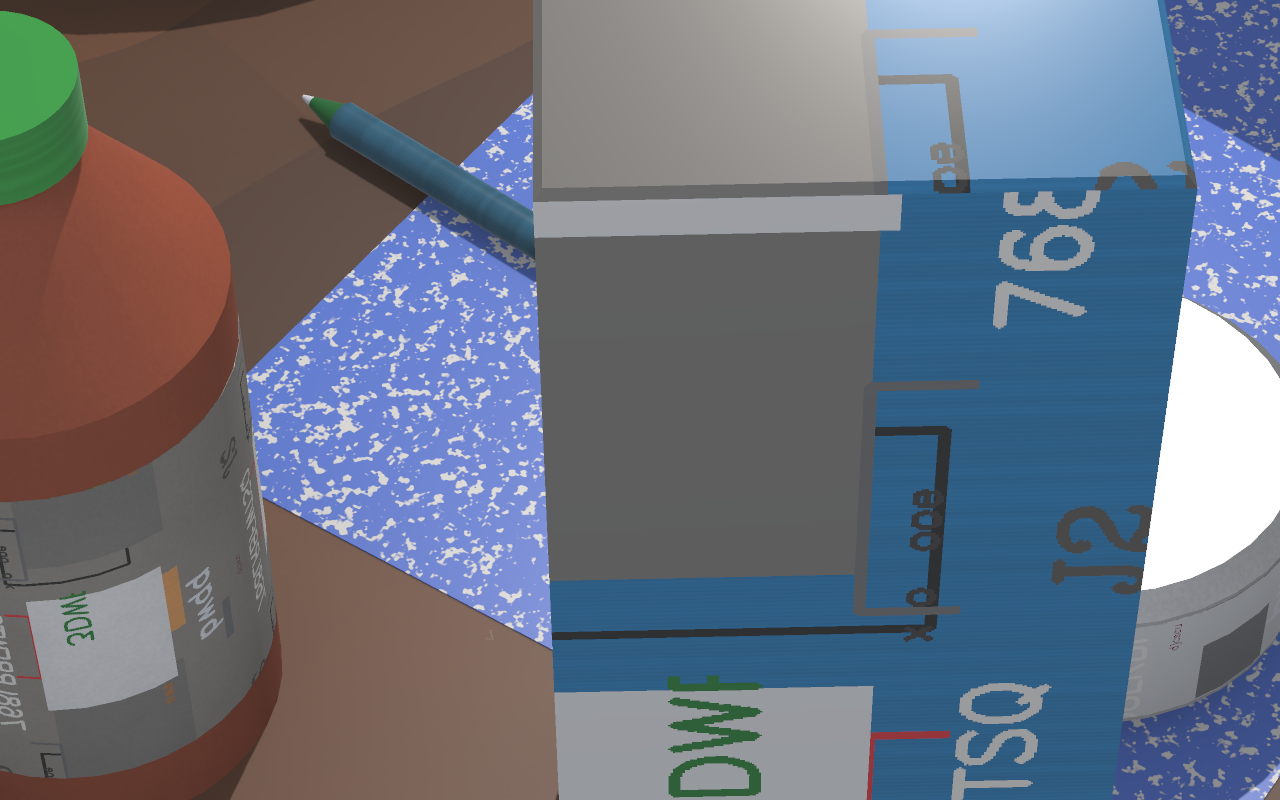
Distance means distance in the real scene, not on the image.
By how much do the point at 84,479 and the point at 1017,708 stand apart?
0.253 metres

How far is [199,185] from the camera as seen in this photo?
0.747 m

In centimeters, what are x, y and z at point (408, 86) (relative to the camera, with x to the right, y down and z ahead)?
(-4.8, -6.6, 76.7)

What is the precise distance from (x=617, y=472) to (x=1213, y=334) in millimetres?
356

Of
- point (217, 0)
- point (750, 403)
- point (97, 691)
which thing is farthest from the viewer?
point (217, 0)

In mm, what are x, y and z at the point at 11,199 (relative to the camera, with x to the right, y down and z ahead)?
(-95, -30, 553)

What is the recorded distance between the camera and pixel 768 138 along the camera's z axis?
0.306m

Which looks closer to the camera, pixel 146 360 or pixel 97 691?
pixel 146 360

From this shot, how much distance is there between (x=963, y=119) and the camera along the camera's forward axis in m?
0.308

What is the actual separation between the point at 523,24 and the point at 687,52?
0.469m

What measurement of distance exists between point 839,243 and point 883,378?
1.7 centimetres

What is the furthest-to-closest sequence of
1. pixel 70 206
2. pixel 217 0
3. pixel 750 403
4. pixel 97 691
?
pixel 217 0 > pixel 97 691 > pixel 70 206 > pixel 750 403

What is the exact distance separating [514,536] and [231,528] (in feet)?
0.279

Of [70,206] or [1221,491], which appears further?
[1221,491]

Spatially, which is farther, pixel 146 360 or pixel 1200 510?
pixel 1200 510

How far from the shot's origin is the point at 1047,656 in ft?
1.142

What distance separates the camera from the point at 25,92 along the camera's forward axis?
55.1 cm

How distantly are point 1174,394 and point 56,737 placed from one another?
206mm

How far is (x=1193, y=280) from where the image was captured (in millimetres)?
725

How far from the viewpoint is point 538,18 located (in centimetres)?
31.7

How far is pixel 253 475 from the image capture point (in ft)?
2.026

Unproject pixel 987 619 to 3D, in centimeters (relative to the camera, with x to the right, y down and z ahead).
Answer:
(3.3, 2.1, 34.4)

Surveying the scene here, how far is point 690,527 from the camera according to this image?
33.3 centimetres
